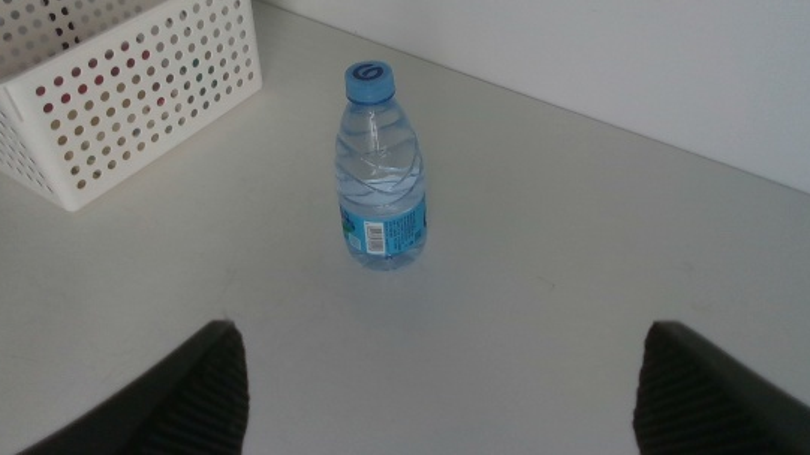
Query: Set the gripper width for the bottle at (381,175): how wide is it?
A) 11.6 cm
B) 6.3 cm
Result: B
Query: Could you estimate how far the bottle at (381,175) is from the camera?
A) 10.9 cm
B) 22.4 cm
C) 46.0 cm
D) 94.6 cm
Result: C
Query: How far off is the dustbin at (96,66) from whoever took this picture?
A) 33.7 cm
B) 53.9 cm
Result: B
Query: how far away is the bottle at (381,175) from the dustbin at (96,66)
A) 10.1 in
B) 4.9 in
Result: A
